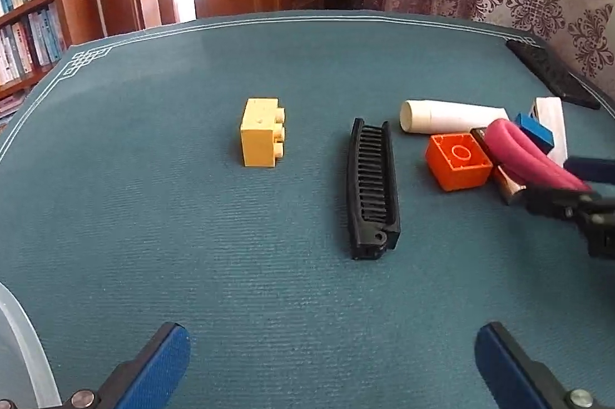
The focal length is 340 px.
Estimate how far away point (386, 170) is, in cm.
19.3
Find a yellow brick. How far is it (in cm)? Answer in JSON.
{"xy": [262, 132], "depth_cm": 18.4}
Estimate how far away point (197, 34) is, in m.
0.35
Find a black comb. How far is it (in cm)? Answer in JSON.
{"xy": [371, 185], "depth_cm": 18.6}
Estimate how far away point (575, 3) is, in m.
0.34
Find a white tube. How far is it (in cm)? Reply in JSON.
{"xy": [420, 117], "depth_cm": 22.0}
